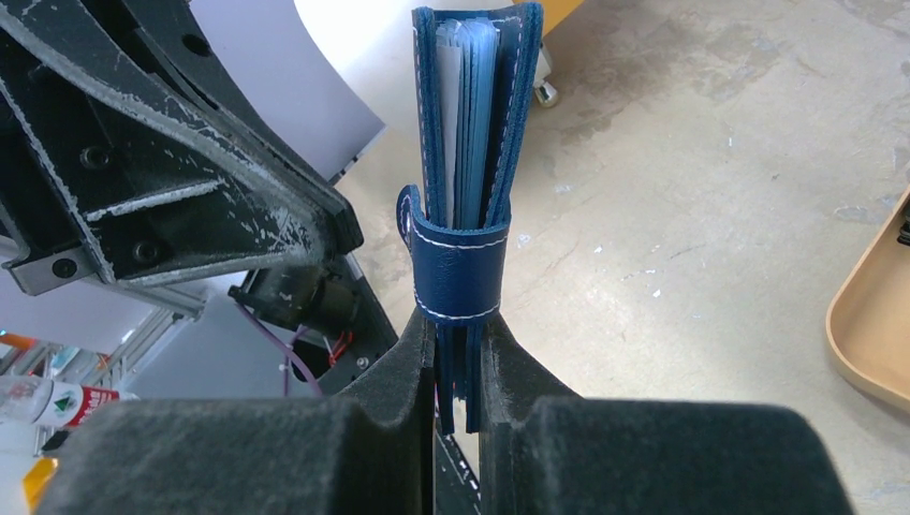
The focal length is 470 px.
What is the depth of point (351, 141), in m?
0.773
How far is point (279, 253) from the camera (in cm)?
12.2
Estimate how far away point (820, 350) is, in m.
0.325
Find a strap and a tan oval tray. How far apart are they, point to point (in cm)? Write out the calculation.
Strap: at (456, 256), depth ~ 10.2 cm
Tan oval tray: at (867, 322), depth ~ 31.0 cm
Offset in the image plane ~ 27.6 cm
Depth offset = 31.0 - 10.2 = 20.8 cm
Total distance = sqrt(offset in the image plane**2 + depth offset**2) = sqrt(27.6**2 + 20.8**2) = 34.6 cm
